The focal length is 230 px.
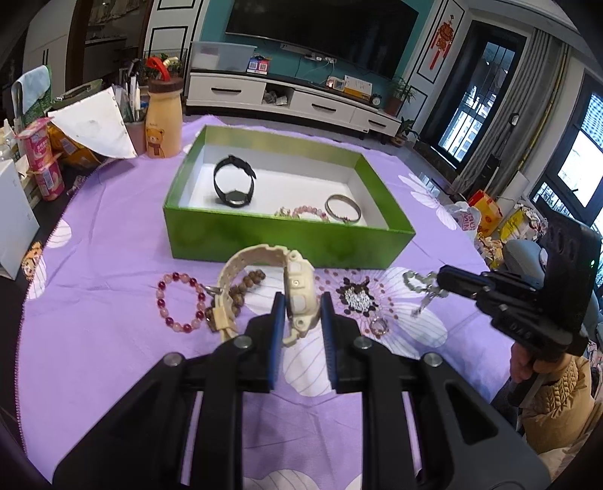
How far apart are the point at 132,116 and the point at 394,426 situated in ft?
1.598

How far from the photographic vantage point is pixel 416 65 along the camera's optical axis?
177.7cm

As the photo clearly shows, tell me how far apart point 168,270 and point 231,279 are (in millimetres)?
116

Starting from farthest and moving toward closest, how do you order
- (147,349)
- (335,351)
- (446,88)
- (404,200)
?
1. (446,88)
2. (404,200)
3. (147,349)
4. (335,351)

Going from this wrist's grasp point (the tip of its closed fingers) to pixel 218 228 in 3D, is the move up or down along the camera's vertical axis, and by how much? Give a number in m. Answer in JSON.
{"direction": "up", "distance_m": 0.045}

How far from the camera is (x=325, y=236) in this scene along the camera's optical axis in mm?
235

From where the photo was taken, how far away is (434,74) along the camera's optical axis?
1.874 m

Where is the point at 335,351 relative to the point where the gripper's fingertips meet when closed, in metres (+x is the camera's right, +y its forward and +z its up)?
(0.013, -0.053, -0.006)

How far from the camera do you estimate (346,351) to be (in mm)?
77

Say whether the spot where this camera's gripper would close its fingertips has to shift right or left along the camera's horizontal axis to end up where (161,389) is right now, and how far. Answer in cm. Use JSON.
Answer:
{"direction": "left", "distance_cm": 4.3}

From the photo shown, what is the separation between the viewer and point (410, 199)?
1.646 feet

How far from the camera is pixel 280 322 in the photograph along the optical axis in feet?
0.321

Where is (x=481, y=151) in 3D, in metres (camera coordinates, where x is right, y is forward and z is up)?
(1.845, 1.713, 0.902)

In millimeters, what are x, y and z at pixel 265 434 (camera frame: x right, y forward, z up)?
(-29, 137, -159)

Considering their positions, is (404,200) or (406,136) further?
(406,136)

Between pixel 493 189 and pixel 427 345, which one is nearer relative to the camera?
pixel 427 345

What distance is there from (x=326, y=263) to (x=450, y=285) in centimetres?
14.4

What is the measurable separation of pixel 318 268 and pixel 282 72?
2.127m

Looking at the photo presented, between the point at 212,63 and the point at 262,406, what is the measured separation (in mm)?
1933

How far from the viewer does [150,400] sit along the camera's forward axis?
1.87 inches

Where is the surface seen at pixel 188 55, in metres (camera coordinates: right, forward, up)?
(-0.911, 1.249, 1.479)

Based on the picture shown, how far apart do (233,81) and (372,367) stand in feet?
6.233

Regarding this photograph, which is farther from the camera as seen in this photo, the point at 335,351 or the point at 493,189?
the point at 493,189

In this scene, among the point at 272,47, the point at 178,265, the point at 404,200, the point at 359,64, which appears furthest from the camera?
the point at 359,64

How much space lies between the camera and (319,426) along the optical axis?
0.152m

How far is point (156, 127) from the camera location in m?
0.297

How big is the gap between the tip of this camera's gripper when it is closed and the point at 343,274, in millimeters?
161
